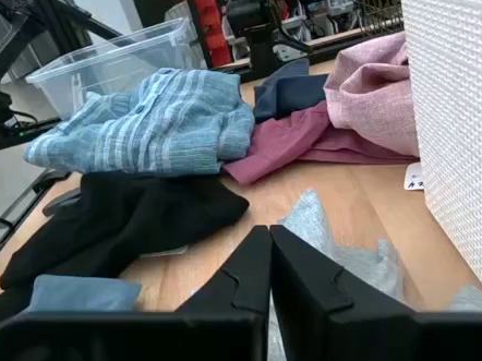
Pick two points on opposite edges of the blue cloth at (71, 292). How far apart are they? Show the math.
Actual span ≈ 8.7 cm
Edge pixels: (32, 294), (138, 291)
Span in pixels = sqrt((138 - 32)^2 + (294 - 291)^2) = 106 px
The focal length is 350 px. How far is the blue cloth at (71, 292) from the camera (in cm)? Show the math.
Distance = focal length * actual span / span in pixels = 350 * 8.7 / 106 = 28.7 cm
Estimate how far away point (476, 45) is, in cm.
14.0
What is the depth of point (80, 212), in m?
0.377
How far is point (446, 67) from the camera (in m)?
0.169
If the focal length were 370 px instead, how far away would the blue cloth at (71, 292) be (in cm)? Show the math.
Distance = focal length * actual span / span in pixels = 370 * 8.7 / 106 = 30.4 cm
